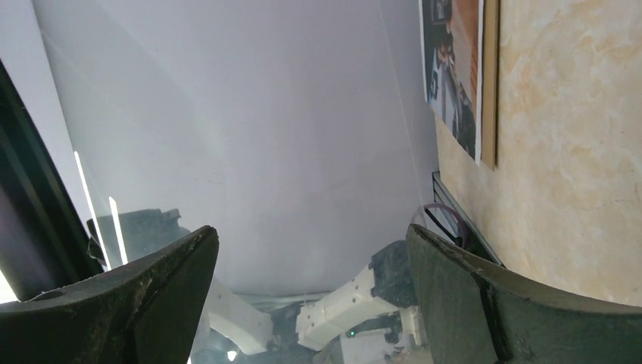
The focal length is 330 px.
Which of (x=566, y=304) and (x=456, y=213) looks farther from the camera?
(x=456, y=213)

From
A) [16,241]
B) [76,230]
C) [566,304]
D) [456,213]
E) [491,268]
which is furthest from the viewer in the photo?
[76,230]

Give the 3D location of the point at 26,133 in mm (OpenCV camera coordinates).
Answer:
(-1695, -290, 1862)

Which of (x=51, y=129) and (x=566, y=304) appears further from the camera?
(x=51, y=129)

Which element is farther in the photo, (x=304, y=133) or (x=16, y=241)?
(x=16, y=241)

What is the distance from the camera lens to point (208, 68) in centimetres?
69.8

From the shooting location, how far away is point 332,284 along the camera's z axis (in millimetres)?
865

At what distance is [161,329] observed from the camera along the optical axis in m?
0.09

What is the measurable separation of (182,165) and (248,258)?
11.42 inches

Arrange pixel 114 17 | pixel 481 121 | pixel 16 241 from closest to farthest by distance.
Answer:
pixel 481 121, pixel 114 17, pixel 16 241

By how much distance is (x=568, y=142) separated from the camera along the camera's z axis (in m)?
0.23

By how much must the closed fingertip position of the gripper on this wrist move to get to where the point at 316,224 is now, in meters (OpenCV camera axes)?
(-0.007, 0.079, 0.659)

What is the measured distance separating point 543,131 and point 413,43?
449 mm

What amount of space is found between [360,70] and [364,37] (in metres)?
0.06

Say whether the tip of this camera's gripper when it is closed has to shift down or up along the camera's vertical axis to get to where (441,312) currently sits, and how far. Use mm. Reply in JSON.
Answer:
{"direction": "down", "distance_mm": 22}

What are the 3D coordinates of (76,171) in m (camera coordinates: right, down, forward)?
(-0.617, -0.031, 0.814)

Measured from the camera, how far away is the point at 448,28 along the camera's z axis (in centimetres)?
44.8

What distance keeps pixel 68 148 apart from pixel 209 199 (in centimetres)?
36.6

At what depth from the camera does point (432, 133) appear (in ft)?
2.31

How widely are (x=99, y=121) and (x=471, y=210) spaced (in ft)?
2.67

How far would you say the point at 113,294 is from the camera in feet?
0.24

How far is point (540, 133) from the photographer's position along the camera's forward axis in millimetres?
267

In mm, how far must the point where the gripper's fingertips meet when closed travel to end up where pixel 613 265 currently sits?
202

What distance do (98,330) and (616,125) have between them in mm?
255

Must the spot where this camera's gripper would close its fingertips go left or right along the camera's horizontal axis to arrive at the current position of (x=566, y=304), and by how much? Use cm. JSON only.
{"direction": "right", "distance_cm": 5.3}

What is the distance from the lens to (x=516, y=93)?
29.6cm

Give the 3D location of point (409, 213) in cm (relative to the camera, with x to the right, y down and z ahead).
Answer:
(20.9, 6.9, 77.9)
